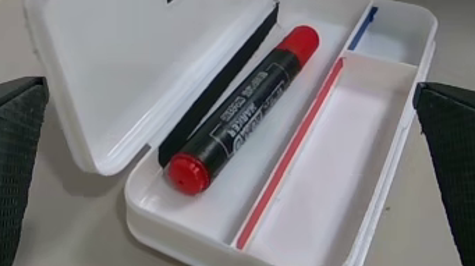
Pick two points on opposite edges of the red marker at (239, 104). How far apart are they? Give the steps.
True size ~ 1.6 cm
Edge pixels: (229, 96), (258, 120)
Apparent size = sqrt((258 - 229)**2 + (120 - 96)**2) = 38 px
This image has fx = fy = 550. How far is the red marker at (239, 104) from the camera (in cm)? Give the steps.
Distance = focal length * true size / apparent size = 550 * 1.6 / 38 = 23.2 cm
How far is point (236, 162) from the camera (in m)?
0.226
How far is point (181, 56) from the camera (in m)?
0.236
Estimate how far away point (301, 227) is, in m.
0.199
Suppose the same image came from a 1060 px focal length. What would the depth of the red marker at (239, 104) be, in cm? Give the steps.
Distance = focal length * true size / apparent size = 1060 * 1.6 / 38 = 44.6 cm
